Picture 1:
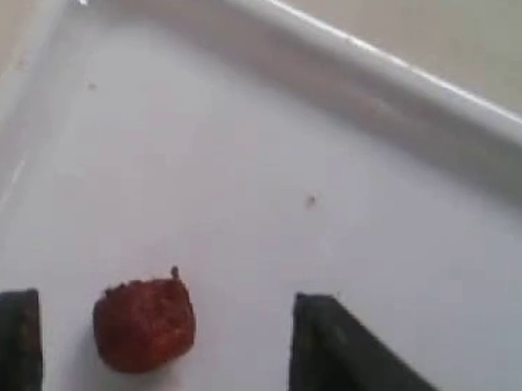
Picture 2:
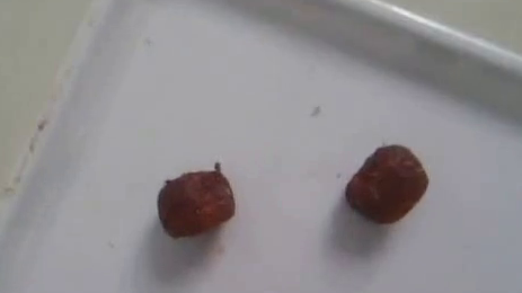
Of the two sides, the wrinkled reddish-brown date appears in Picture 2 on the right.
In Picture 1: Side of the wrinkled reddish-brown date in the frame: left.
